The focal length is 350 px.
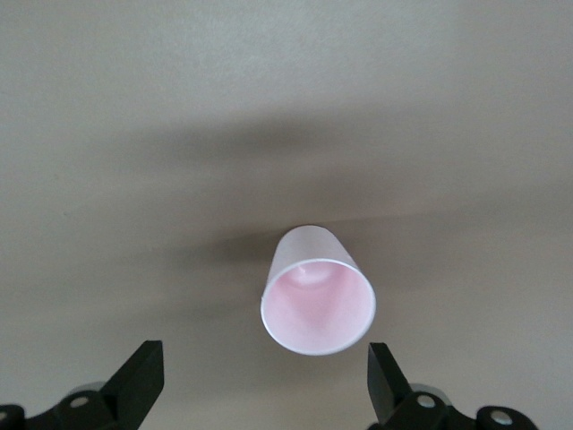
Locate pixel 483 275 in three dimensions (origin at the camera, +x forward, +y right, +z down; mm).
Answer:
(335, 189, 55)

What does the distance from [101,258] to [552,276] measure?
429 millimetres

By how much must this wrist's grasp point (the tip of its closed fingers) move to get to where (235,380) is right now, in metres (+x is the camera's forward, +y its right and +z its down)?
(0.206, -0.047, 0.111)

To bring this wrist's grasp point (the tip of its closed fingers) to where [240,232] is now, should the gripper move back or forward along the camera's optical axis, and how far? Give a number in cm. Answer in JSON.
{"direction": "forward", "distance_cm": 14.1}

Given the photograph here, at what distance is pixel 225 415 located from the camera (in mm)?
389

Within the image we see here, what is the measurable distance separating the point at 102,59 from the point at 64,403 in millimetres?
232

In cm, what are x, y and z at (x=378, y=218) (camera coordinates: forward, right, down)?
(30.6, 7.8, -0.1)

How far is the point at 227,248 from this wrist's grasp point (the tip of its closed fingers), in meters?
0.156

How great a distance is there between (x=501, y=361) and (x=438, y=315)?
4.18 inches

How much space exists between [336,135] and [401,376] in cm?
19.8

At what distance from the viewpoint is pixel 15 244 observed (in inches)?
11.73

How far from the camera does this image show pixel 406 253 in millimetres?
321

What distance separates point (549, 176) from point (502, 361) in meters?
0.211

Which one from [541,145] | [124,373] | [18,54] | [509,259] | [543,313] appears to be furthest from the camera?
[543,313]

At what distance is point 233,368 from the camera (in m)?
0.364

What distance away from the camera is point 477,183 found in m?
0.298

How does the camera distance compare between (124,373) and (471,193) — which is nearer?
(124,373)

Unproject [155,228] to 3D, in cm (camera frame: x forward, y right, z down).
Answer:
(29.9, -11.6, 0.9)

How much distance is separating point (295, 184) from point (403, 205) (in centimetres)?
9.7

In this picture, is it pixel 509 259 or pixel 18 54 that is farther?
pixel 509 259

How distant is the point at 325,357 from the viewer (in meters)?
0.364

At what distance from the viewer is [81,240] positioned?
0.983 ft

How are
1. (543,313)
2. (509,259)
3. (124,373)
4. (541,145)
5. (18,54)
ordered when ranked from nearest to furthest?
(124,373), (18,54), (541,145), (509,259), (543,313)

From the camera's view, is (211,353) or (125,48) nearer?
(125,48)

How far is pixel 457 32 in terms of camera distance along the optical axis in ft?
0.829

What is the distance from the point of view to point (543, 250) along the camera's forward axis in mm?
328

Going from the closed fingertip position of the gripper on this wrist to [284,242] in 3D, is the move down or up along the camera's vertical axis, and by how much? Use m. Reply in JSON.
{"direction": "up", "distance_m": 0.043}
